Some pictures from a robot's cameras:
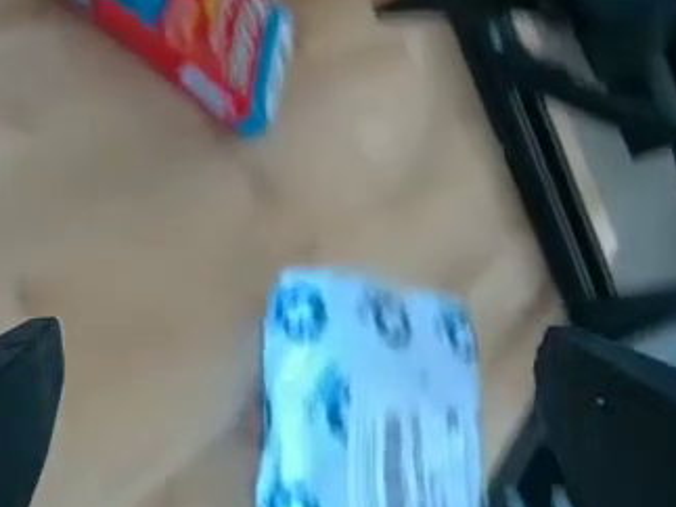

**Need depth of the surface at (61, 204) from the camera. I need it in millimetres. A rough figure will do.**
257

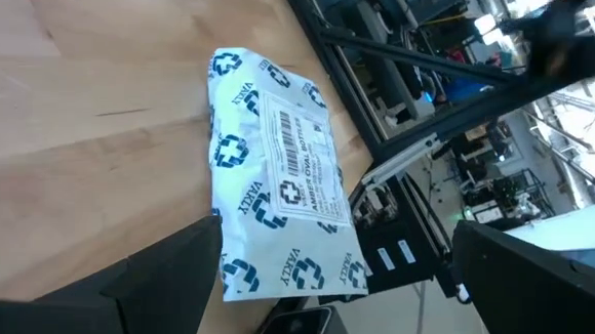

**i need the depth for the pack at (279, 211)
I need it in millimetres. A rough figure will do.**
218

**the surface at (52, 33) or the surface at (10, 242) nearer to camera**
surface at (10, 242)

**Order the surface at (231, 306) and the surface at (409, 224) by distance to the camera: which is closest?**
surface at (231, 306)

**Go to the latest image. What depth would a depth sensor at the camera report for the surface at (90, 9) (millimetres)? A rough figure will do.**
217

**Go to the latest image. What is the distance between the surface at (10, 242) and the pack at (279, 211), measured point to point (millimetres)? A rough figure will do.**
133

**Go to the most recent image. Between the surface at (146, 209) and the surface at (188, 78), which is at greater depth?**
surface at (188, 78)

